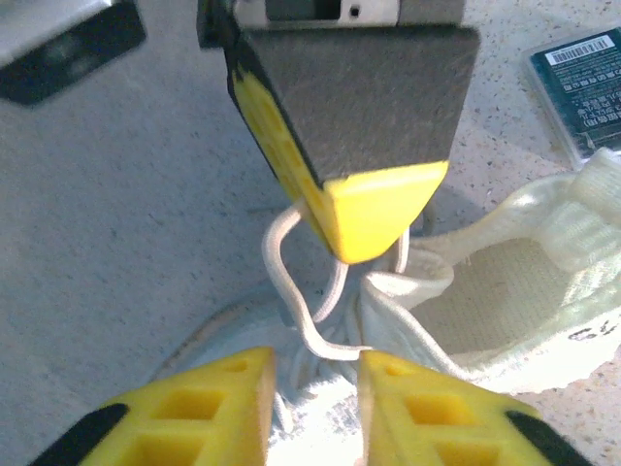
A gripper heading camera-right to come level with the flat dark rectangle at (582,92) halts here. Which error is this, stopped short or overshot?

stopped short

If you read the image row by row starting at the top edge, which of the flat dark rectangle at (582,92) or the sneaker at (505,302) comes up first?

the flat dark rectangle

